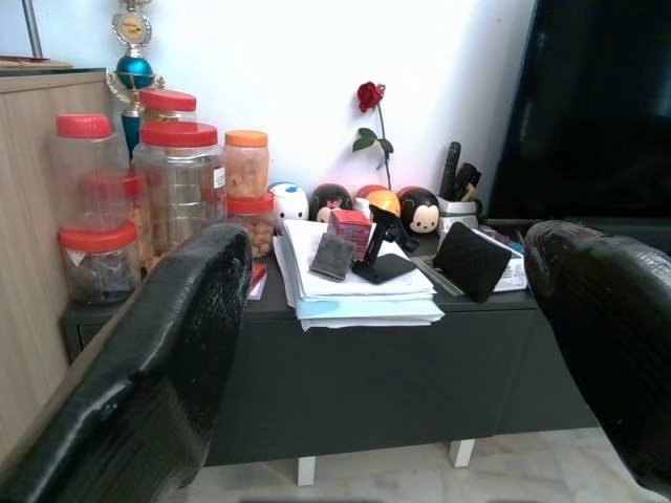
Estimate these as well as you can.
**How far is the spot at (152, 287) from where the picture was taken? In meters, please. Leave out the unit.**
0.066

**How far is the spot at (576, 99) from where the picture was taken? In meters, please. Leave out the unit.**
0.869

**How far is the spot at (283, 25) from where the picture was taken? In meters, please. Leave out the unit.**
0.878

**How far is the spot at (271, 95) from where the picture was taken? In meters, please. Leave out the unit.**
0.928

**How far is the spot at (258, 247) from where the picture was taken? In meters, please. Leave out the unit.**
0.835

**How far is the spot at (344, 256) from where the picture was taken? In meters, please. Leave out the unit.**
0.687

